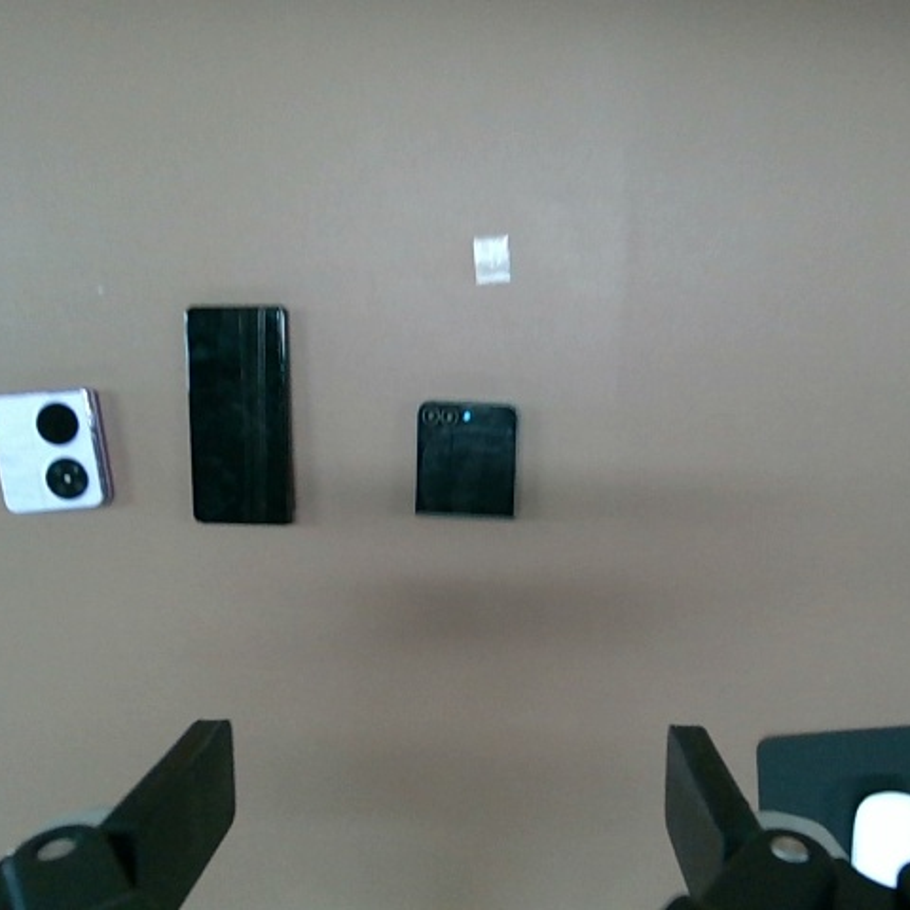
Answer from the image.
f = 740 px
> Need to know how long the black flip phone @ (237, 345) is before moving on.
A. 15.3 cm
B. 29.9 cm
A
> What's the distance to the black flip phone @ (237, 345) from the camera position?
A. 545.8 cm
B. 113.2 cm
C. 248.6 cm
D. 51.6 cm
D
> open gripper how much for the black flip phone @ (237, 345)?
A. 2.6 cm
B. 7.1 cm
C. 4.3 cm
D. 1.5 cm
B
